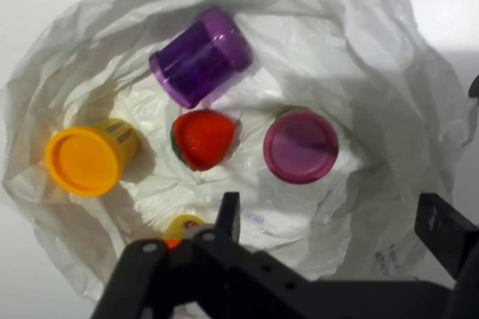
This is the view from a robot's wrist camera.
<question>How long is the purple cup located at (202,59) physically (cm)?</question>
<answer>About 6.3 centimeters.</answer>
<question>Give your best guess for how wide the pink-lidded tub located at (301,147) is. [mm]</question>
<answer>About 51 millimeters.</answer>
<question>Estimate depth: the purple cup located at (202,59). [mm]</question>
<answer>About 217 millimeters.</answer>
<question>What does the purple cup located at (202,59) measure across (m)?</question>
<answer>About 0.042 meters.</answer>
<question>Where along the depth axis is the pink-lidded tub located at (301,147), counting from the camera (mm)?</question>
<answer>About 226 millimeters.</answer>
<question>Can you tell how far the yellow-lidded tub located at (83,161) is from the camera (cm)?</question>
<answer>About 23.3 centimeters.</answer>
